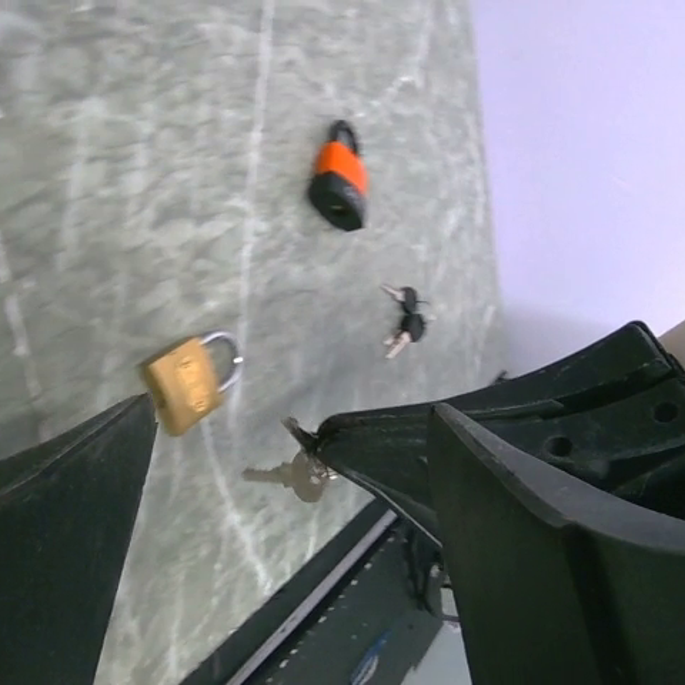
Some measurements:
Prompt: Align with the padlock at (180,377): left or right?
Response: Left.

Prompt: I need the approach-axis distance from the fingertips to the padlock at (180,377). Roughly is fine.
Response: Approximately 3 inches.

